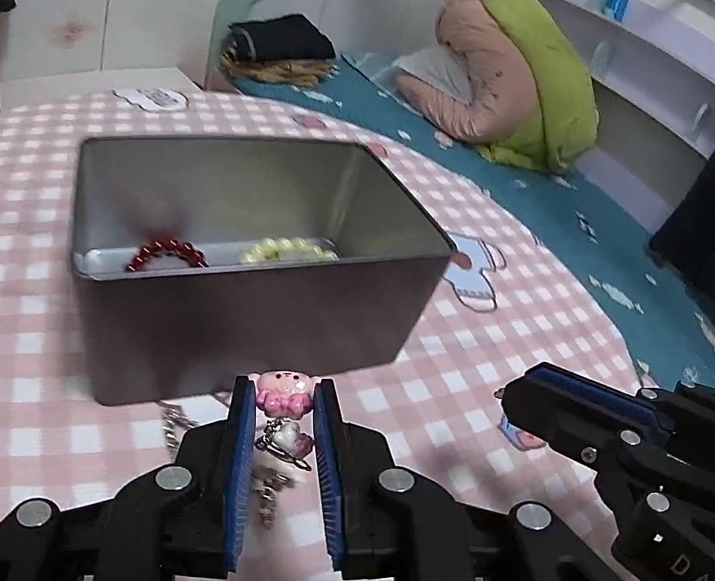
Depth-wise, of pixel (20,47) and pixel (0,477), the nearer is pixel (0,477).
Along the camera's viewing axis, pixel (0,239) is 0.187 m out.
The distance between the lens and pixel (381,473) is 0.083 m.
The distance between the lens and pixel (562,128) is 1.292 m.
